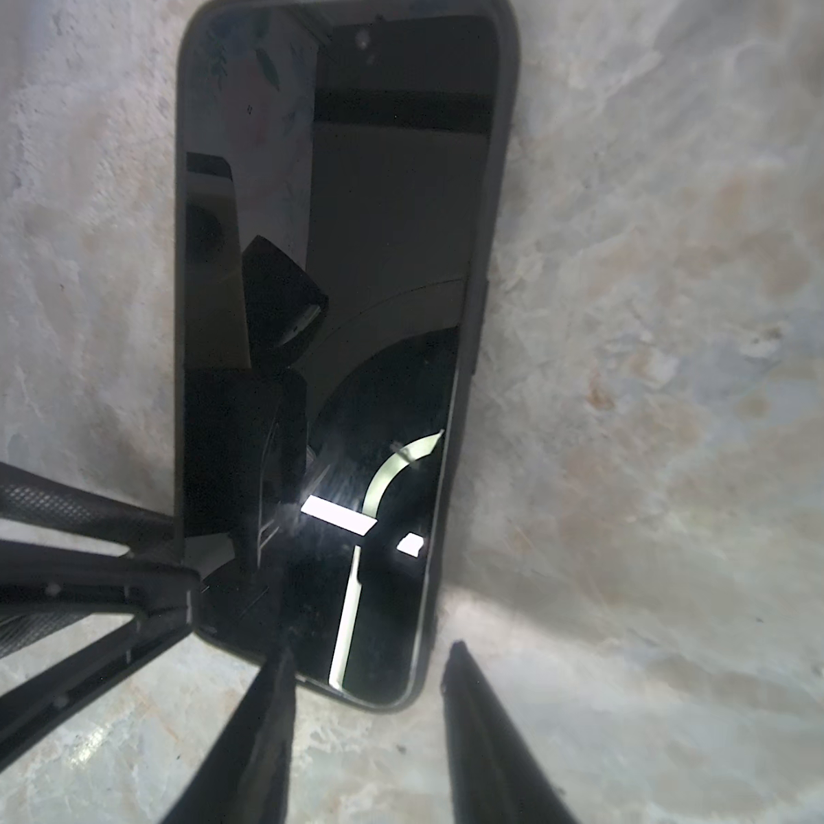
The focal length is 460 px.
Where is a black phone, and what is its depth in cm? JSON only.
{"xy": [342, 130], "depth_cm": 10.2}
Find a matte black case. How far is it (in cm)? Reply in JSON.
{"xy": [470, 330], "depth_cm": 10.2}
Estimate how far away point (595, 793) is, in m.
0.11
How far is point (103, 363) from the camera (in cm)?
13.9
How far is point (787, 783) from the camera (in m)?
0.10
